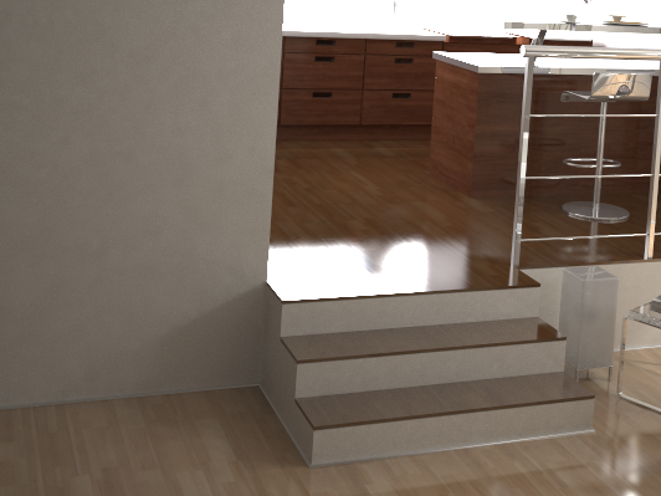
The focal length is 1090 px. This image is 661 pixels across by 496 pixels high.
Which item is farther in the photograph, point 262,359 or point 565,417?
point 262,359

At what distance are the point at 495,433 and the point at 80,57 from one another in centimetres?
221

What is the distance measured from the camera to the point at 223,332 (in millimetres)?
4881

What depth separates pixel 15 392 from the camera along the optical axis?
15.3ft

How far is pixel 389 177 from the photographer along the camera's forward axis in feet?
22.8

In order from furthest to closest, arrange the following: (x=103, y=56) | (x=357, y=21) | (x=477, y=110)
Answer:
(x=357, y=21) → (x=477, y=110) → (x=103, y=56)

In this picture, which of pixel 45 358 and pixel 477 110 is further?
pixel 477 110

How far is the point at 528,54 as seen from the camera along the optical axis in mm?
4973

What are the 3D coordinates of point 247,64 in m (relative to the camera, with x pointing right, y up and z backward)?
(-0.35, 0.76, -4.57)

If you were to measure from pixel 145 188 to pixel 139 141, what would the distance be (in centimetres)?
20

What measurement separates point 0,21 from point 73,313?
1217 mm

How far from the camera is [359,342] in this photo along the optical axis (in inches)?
184

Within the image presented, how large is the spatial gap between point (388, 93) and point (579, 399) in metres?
3.82

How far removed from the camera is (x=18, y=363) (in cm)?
464

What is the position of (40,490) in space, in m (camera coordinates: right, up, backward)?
(-0.98, -0.79, -4.09)

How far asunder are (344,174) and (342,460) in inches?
113

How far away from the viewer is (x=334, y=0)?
8.19 metres

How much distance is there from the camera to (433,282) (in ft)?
16.3

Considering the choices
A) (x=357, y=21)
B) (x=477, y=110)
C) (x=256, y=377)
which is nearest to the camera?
(x=256, y=377)

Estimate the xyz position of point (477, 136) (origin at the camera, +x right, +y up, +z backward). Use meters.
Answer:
(0.87, 0.64, -6.43)

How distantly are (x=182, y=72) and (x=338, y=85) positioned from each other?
3.45 m

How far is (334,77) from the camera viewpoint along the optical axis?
25.7 feet

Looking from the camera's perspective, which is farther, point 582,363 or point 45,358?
point 582,363
